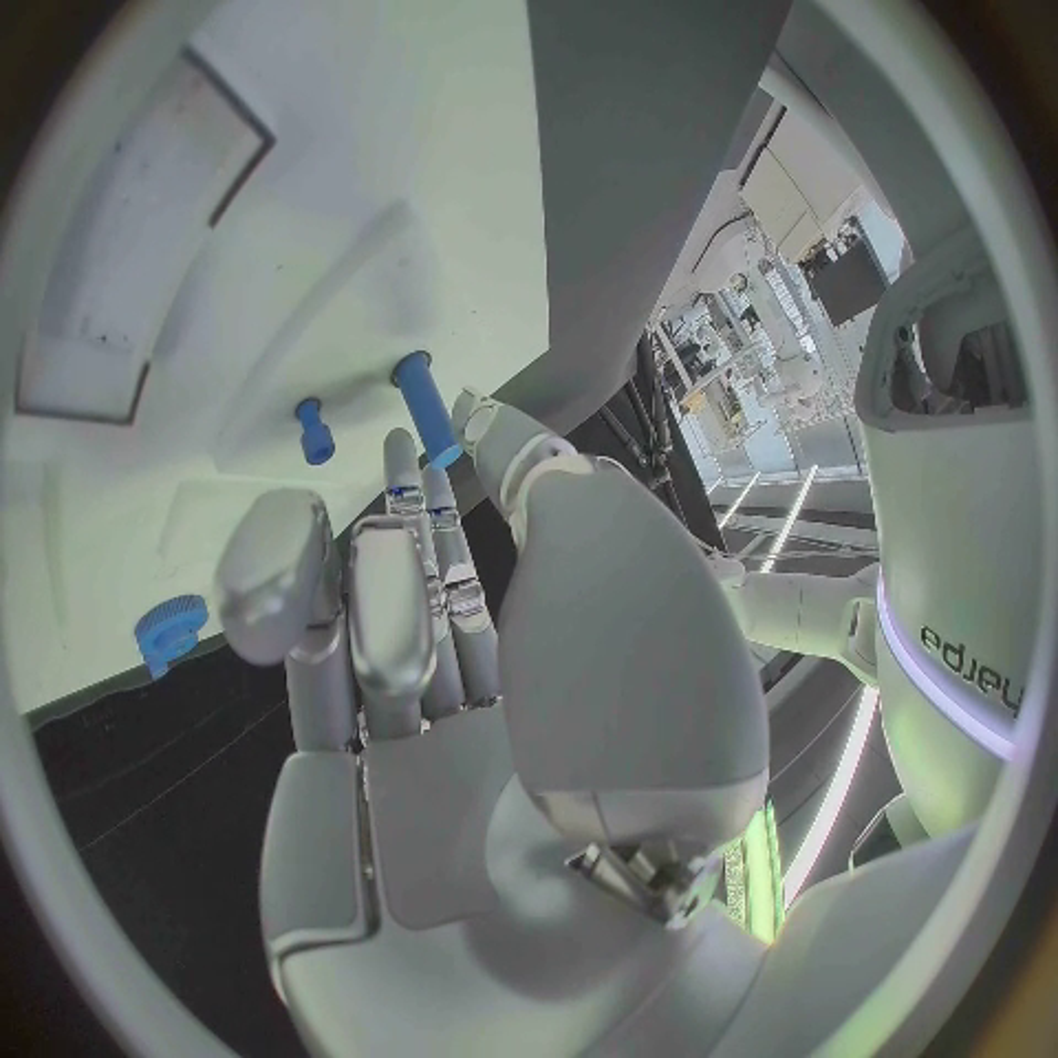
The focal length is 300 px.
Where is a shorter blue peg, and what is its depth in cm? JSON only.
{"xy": [314, 426], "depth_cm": 10.0}
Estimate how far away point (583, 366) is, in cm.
32.0
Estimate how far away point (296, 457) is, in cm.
12.4
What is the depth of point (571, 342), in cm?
24.6
